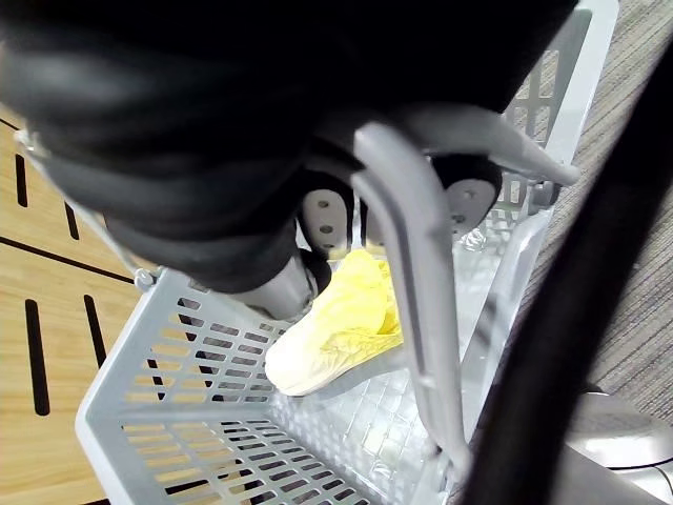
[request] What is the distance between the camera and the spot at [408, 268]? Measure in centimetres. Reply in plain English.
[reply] The spot at [408, 268] appears at a camera distance of 6.8 centimetres.
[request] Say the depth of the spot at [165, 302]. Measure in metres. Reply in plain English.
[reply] Seen from the camera, the spot at [165, 302] lies at a depth of 0.273 metres.
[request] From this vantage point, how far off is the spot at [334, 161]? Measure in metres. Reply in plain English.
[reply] The spot at [334, 161] sits 0.064 metres from the camera.
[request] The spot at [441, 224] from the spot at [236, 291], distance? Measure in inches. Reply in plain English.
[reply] In the real scene, the spot at [441, 224] and the spot at [236, 291] are separated by 2.3 inches, point to point.
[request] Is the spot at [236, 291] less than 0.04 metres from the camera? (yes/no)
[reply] no
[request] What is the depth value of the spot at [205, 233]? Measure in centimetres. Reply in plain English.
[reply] The spot at [205, 233] appears at a camera distance of 6.6 centimetres.
